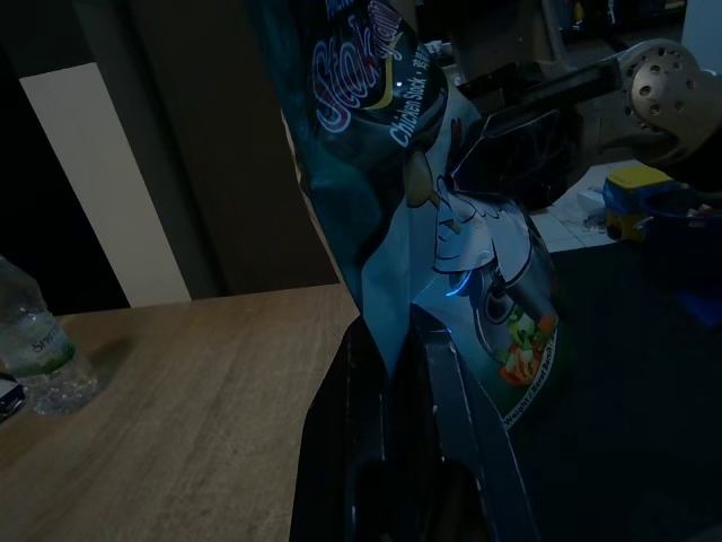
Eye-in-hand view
Query: Say which is nearer to the lens: the spot at 217,398 or the spot at 483,137.
Result: the spot at 483,137
Query: Say which is nearer to the lens: the spot at 105,385 or the spot at 320,105.
Result: the spot at 320,105
Query: Say which is nearer to the lens: the spot at 140,72 or the spot at 257,447.
Result: the spot at 257,447
Query: camera to the spot at 487,239 distance pls
Result: 5.4 in
Query: Next, the distance between the spot at 140,72 and the spot at 105,385.
Result: 22.4 in
Query: Distance from the spot at 320,105 to the spot at 217,398?
Result: 15.8 in
